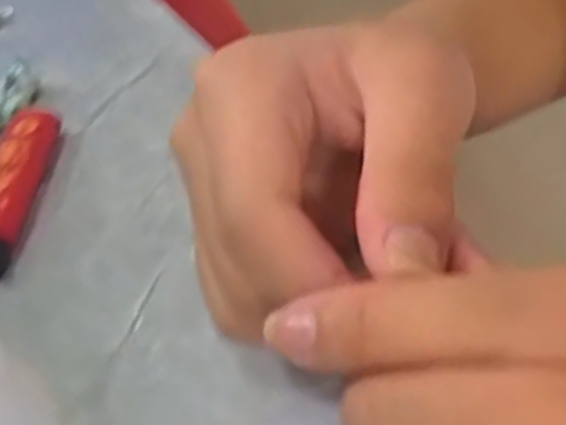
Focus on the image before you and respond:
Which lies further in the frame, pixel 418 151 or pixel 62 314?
pixel 62 314

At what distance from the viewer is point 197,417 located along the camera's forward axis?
0.191 meters

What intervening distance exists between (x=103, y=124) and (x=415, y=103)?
15.7cm

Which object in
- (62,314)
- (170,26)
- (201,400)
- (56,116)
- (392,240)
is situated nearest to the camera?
(392,240)

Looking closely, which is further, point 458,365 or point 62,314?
point 62,314

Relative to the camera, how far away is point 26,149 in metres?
0.270

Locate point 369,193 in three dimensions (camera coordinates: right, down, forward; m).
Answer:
(0.018, -0.004, 0.167)

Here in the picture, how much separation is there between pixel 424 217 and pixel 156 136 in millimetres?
149

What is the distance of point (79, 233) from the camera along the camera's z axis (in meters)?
0.246

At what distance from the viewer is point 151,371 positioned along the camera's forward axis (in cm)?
20.3

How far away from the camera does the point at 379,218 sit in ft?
0.534

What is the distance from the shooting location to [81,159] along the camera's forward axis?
28.0 cm

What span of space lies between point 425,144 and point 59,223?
0.425ft

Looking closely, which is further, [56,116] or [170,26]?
[170,26]

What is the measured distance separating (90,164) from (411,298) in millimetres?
168

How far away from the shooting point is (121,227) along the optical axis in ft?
0.814

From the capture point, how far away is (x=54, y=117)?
289 millimetres

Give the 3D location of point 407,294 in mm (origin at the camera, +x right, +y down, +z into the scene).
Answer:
(21, 14, 138)

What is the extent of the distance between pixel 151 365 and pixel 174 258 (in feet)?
0.130

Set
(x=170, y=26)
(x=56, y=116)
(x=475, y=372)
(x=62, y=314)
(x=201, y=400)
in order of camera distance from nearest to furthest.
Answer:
(x=475, y=372) < (x=201, y=400) < (x=62, y=314) < (x=56, y=116) < (x=170, y=26)

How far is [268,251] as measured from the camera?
6.31 inches

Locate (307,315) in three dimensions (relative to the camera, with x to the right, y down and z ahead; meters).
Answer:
(0.005, 0.019, 0.150)
